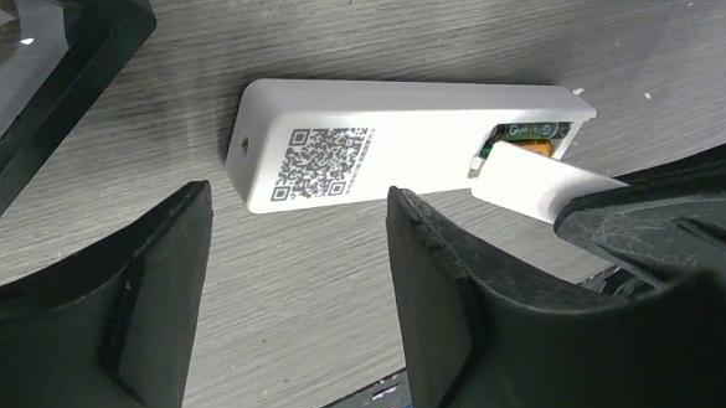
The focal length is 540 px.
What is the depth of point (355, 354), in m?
0.289
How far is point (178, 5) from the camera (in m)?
0.130
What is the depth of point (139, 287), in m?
0.083
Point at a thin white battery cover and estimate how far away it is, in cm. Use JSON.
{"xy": [537, 181], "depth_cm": 18.6}
